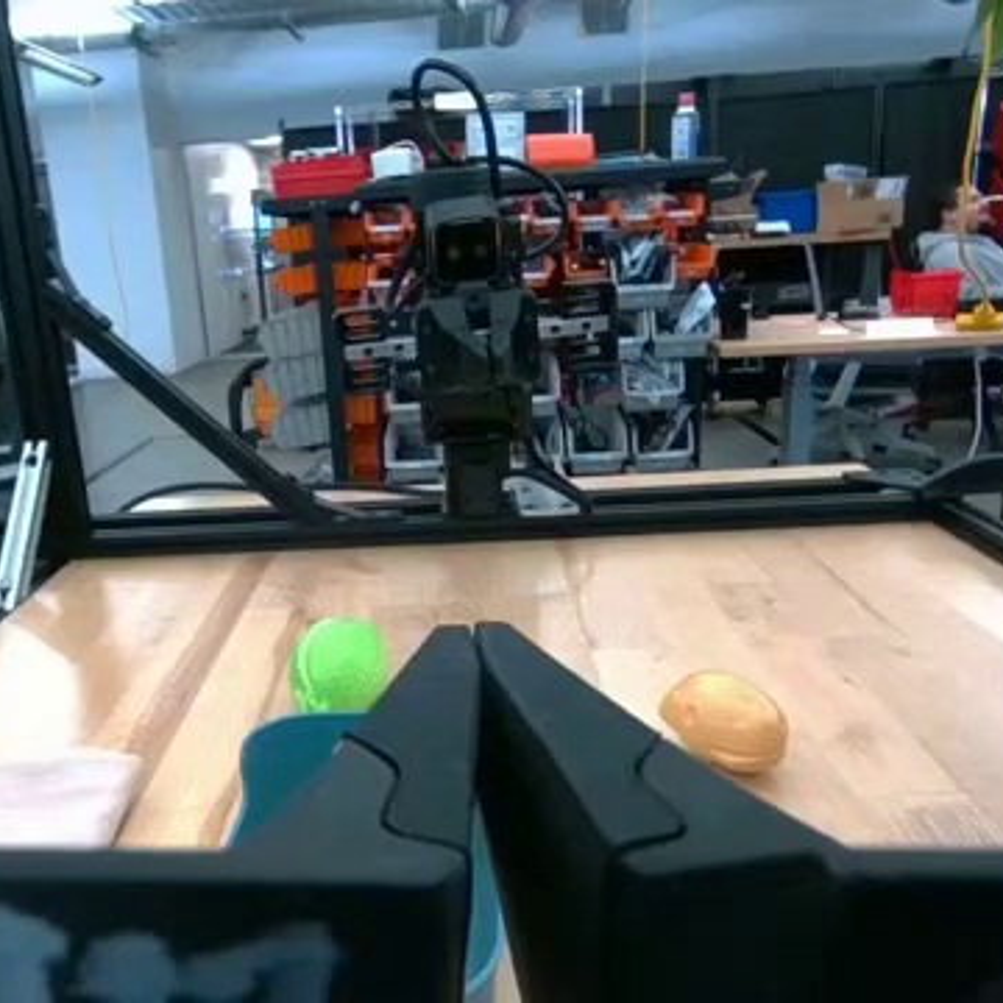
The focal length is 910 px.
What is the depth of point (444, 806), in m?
0.063
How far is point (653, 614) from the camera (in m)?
0.597
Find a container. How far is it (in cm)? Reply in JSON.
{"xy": [285, 750], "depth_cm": 37.9}
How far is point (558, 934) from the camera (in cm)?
7.0
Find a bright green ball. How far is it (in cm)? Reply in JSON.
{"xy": [335, 664], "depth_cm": 48.7}
